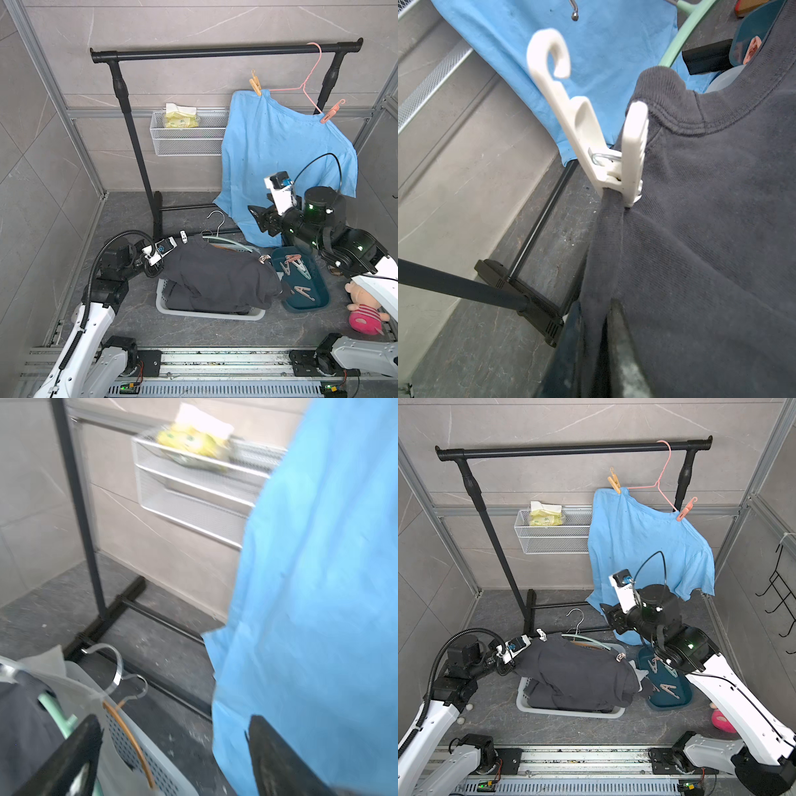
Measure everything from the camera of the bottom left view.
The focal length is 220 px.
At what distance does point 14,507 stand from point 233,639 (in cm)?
68.0

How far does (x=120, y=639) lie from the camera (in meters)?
0.582

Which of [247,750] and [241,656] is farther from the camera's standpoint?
[241,656]

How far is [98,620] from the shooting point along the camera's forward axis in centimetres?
56.8

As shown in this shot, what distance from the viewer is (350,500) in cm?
27.8

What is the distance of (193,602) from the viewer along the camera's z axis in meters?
0.725

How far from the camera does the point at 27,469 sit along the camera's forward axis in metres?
0.571

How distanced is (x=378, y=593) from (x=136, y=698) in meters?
0.457

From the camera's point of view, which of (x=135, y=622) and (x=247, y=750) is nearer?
(x=247, y=750)

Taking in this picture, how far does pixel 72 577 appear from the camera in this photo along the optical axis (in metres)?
0.721

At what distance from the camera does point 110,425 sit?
561 mm

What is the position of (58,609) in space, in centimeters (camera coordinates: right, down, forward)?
(-41.3, 3.5, 61.6)

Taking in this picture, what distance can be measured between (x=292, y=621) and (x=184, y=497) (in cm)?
37.2

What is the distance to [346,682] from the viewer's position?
306 millimetres

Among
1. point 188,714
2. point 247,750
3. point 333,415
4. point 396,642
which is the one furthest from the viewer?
point 188,714

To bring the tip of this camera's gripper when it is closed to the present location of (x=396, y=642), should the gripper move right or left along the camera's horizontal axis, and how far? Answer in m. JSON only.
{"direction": "right", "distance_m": 0.220}

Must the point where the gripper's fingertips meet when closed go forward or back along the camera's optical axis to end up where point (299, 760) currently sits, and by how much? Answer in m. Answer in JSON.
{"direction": "back", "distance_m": 0.023}

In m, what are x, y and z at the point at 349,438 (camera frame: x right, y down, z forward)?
(0.171, -0.169, 0.274)

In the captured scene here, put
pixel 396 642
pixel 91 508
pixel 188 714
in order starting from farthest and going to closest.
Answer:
pixel 91 508 > pixel 188 714 > pixel 396 642

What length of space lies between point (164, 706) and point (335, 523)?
439 millimetres

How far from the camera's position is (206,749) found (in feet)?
1.461

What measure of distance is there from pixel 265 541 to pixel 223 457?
157 mm

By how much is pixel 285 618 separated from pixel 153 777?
0.303m

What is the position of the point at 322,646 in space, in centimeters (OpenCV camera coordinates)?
(17.0, 6.5, 32.7)

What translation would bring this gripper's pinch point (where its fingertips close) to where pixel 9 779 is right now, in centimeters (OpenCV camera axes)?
(-20.0, 13.6, 13.0)

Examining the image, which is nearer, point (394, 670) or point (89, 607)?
point (394, 670)

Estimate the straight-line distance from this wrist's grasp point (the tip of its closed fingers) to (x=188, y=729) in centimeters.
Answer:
42.4
